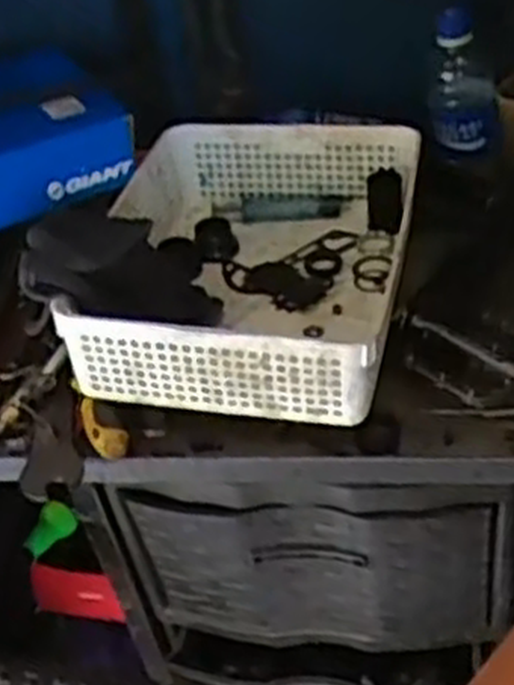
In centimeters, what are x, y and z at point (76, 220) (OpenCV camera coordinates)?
(-14.3, -9.6, 80.3)

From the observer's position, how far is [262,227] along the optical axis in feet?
3.178

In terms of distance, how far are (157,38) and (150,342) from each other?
390 millimetres

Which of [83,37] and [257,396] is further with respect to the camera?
[83,37]

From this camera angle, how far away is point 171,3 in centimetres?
95.5

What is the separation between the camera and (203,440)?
798 mm

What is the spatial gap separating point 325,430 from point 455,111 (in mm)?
356

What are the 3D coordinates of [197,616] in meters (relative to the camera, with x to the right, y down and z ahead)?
(-0.056, 0.258, 0.939)

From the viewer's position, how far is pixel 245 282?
0.901 metres

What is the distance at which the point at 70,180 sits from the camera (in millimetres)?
884

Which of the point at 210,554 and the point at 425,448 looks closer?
the point at 425,448

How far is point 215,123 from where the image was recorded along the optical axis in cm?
96.9

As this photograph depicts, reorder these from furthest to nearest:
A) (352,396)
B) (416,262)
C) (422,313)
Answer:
(416,262) → (422,313) → (352,396)

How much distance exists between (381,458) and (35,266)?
0.951 feet

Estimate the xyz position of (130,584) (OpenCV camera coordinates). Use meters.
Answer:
(-0.118, 0.226, 0.934)

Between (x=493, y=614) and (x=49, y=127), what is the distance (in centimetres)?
57.2

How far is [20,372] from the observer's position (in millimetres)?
848

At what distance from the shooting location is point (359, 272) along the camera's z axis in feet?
2.945

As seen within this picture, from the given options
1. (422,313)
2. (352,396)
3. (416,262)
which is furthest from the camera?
(416,262)

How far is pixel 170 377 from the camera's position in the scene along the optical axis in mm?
745

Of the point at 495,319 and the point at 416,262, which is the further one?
the point at 416,262

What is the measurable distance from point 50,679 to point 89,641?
531mm

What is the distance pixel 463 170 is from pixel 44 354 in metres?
0.422
